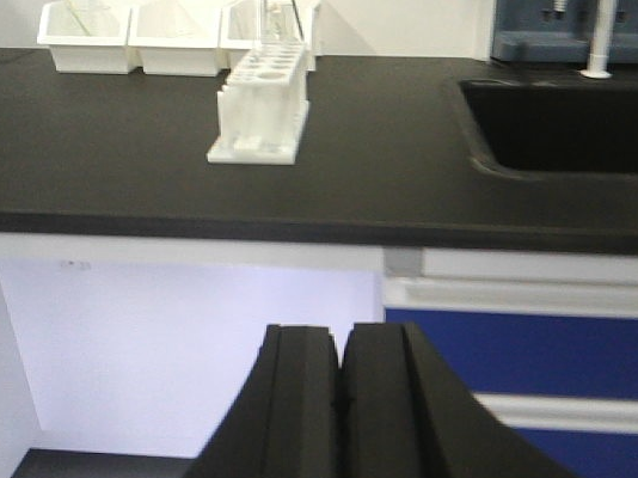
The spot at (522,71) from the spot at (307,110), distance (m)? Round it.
around 0.45 m
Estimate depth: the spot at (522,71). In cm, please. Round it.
around 106 cm
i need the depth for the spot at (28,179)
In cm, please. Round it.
around 64 cm
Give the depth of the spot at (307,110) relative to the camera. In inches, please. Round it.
around 34 in
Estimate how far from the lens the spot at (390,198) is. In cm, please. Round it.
around 59 cm
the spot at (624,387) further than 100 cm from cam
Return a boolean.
false
